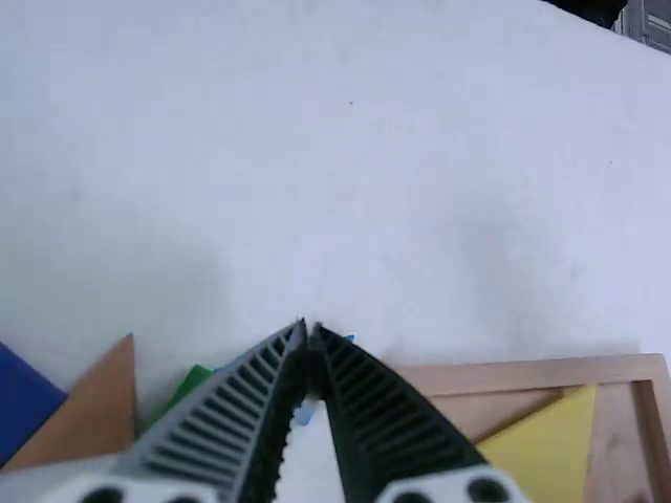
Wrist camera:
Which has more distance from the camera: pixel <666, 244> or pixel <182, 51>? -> pixel <666, 244>
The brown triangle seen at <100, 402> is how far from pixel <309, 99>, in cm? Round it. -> around 14 cm
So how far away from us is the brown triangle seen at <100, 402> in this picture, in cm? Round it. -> around 15 cm
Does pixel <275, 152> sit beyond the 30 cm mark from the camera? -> no
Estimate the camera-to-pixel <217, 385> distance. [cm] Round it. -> around 10 cm
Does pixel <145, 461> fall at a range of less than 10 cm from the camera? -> yes
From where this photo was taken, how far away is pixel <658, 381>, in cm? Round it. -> around 19 cm
